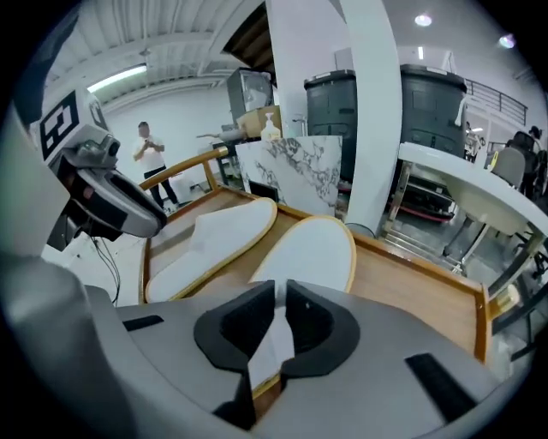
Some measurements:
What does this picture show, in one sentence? It is a wide-angle view from a gripper over a wooden-edged surface with white round-ended pieces, in a workshop-like room.
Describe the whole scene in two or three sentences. A gripper with dark fingers reaches over a wood-framed surface holding flat white pieces with rounded ends. Behind it are a marble-patterned panel, a white pillar and large dark bins with lids. A person in a white top stands in the background of the bright, white-walled room.
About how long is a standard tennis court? A standard tennis court is about 23.8 metres (78 feet) long.
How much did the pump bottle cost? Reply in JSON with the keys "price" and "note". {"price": null, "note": "The photo can't show what the bottle cost."}
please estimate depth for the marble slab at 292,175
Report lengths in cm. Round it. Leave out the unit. 49
